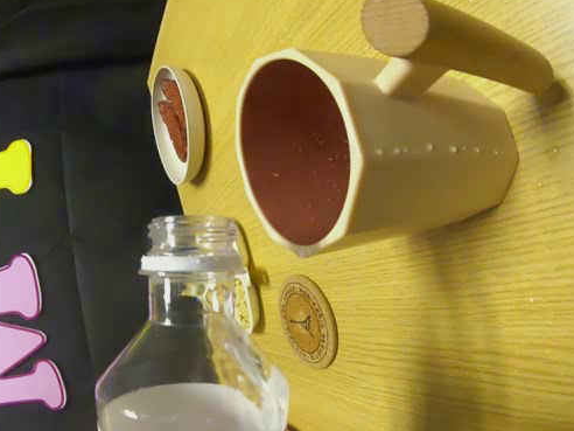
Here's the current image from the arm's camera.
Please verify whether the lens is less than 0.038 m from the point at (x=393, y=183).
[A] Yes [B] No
B
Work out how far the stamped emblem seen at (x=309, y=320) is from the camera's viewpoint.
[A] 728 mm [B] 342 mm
B
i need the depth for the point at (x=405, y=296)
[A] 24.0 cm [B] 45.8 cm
A
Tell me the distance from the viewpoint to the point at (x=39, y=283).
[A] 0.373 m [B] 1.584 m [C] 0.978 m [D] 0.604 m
D
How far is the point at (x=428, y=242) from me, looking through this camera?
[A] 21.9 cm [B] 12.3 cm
A
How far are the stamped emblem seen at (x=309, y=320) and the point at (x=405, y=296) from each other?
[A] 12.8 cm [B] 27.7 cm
A
